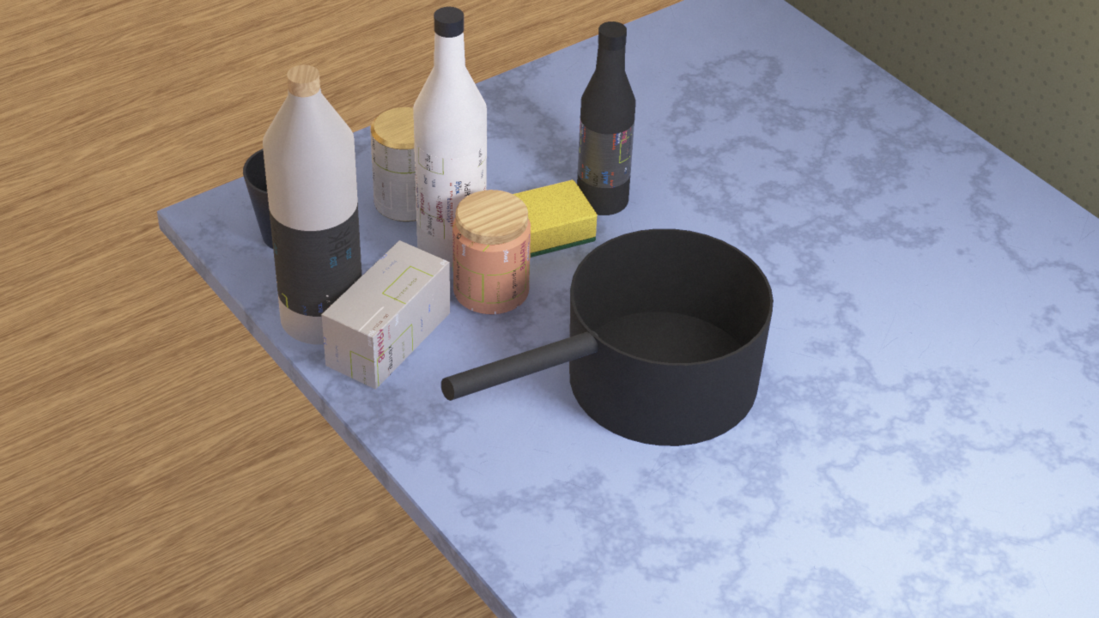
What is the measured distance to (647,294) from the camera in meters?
1.912

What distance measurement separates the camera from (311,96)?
5.599 ft

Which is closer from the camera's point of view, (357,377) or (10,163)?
(357,377)

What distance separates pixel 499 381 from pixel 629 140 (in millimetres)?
428

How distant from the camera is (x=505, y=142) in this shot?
214.3 centimetres

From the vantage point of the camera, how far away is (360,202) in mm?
2054

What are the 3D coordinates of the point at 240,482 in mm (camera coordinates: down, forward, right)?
(276, 2884, -491)

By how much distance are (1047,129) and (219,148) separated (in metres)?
1.874

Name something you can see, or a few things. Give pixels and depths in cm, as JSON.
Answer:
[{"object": "jar", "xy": [491, 251], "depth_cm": 185.7}]

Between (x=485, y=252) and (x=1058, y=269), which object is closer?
(x=485, y=252)

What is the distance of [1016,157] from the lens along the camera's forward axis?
214.1 centimetres

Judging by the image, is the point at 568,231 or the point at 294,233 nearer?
the point at 294,233

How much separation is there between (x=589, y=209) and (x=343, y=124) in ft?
1.161

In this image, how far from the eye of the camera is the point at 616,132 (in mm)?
1971

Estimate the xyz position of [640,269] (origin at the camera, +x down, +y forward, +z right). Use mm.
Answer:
(-41, 1887, 95)

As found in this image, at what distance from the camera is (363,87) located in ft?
12.033

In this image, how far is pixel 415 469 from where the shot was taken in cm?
176.1

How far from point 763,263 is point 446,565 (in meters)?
0.976
